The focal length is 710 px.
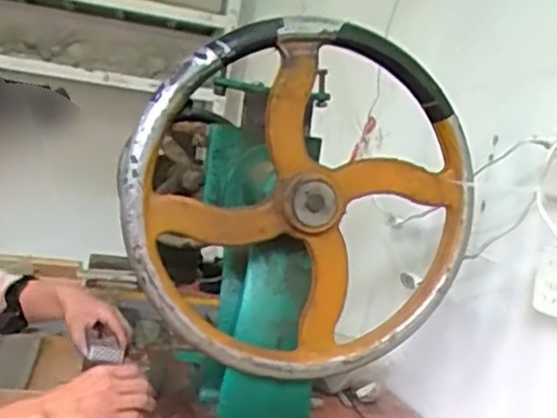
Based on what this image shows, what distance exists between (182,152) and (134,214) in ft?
4.02

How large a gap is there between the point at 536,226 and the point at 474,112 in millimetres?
228

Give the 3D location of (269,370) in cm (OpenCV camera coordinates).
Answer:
(-1.0, 17.7, 78.0)

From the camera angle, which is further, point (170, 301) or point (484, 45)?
point (484, 45)

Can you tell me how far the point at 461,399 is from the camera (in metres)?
1.02

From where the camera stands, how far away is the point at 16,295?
110.1cm

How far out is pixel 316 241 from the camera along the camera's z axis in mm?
783

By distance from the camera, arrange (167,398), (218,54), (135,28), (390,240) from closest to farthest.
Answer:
(218,54) → (167,398) → (390,240) → (135,28)

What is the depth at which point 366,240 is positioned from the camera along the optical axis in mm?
1288

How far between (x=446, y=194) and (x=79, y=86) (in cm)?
220.0

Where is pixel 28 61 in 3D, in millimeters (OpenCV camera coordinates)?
(-909, -537, 2593)

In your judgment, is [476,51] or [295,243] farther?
[476,51]

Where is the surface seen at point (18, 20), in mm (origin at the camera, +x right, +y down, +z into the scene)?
(-976, -708, 2675)

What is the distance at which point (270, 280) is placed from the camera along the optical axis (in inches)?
33.28

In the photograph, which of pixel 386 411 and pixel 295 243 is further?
pixel 386 411

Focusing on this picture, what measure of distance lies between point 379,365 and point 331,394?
0.09m

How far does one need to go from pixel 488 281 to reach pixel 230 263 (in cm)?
35.2

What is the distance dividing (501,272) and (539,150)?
197mm

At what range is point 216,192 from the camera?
0.98 metres

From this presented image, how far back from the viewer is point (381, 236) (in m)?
1.27

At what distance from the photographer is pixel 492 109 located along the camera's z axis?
100.4cm

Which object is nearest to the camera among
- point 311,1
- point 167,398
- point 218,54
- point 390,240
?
point 218,54

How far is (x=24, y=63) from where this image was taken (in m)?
2.66
